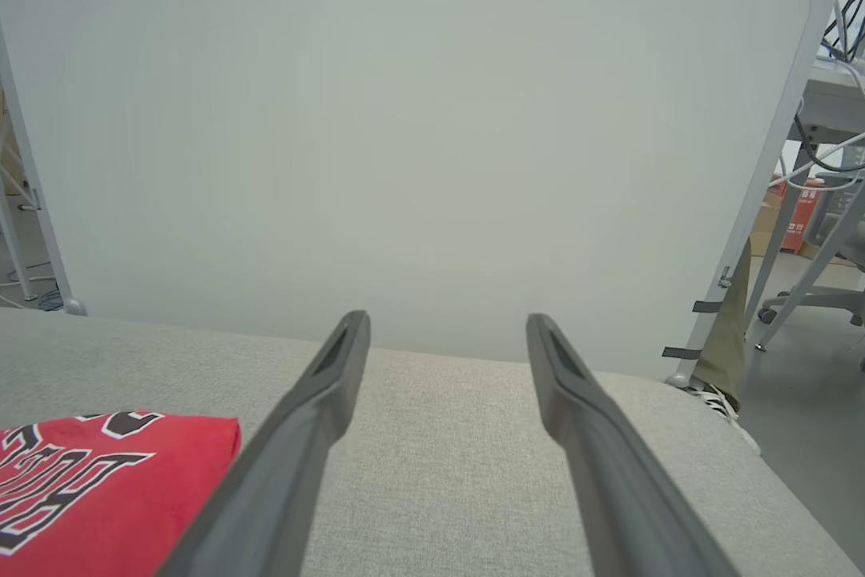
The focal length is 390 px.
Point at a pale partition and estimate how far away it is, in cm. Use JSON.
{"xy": [403, 161], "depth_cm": 60.3}
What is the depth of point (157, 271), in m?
0.726
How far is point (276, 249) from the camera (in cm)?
68.4
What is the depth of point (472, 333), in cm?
71.4
